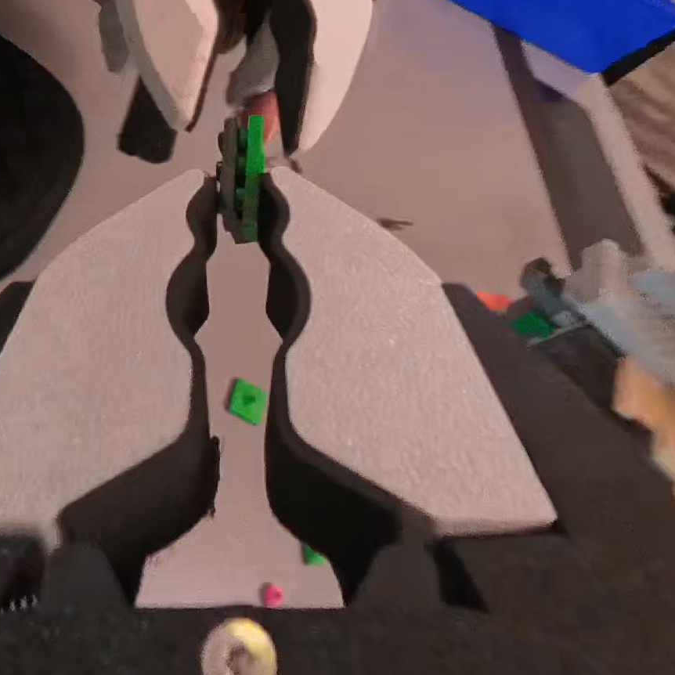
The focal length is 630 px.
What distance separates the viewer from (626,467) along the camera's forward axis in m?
0.078

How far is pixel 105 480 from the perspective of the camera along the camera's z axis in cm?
6.8

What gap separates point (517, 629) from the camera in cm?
6.0

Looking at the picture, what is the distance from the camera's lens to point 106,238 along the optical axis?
9.8 centimetres

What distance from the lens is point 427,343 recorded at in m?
0.089
